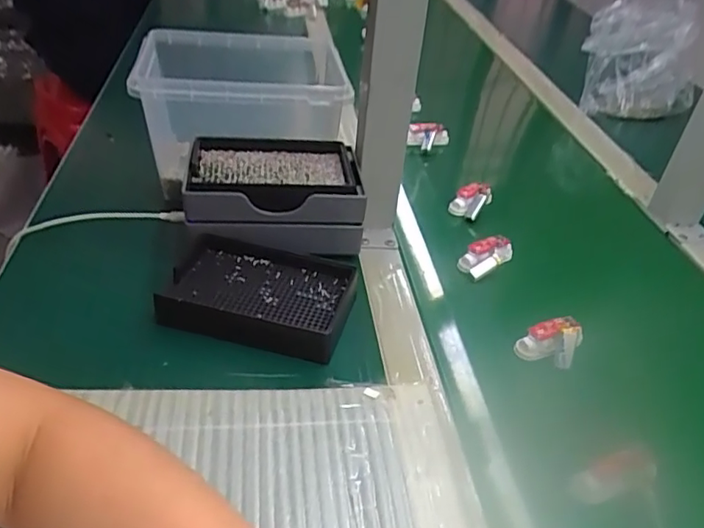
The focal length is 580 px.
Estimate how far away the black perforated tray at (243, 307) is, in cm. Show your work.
Edges: (172, 274), (348, 317)
Real size ≈ 14.4 cm
Size in pixels = √((348 − 172)² + (317 − 274)²) = 181 px
Distance from the camera = focal length × real size / size in pixels = 580 × 14.4 / 181 = 46.1 cm
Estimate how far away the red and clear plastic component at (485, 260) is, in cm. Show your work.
Edges: (460, 271), (509, 239)
Real size ≈ 5.5 cm
Size in pixels = √((509 − 460)² + (271 − 239)²) = 59 px
Distance from the camera = focal length × real size / size in pixels = 580 × 5.5 / 59 = 54.1 cm
